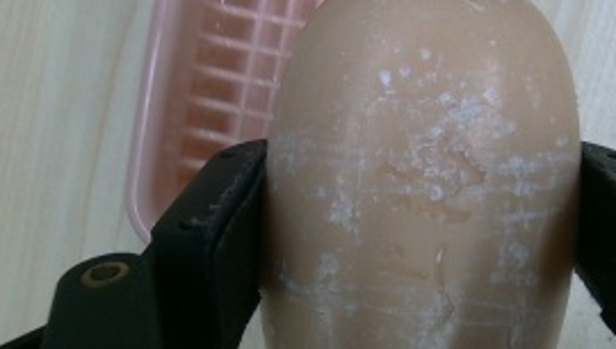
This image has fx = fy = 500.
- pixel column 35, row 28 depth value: 7.1 inches
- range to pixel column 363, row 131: 2.9 inches
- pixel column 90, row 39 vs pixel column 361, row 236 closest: pixel column 361, row 236
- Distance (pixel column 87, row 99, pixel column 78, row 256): 2.3 inches
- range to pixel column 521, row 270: 2.9 inches
